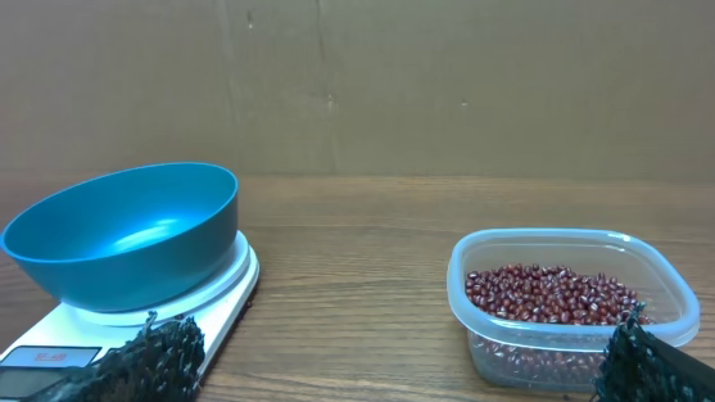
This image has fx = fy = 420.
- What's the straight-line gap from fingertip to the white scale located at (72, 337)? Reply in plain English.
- Distance from the claw tips to the white scale is estimated at 13.7 in.
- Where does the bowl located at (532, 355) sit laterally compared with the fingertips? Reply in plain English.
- I need to move sideways to line up with the bowl located at (532, 355), and the move is 3.0 in to the right.
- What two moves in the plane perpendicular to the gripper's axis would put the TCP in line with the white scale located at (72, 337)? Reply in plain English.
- The in-plane displacement from the gripper axis to the white scale located at (72, 337) amounts to 10.2 in to the left and 6.4 in down.
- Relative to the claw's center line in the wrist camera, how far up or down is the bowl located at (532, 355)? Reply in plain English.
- Viewed through the wrist-mounted camera, the bowl located at (532, 355) is displaced vertically from the gripper's boresight by 5.0 in down.
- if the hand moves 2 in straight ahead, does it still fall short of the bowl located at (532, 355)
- Yes.
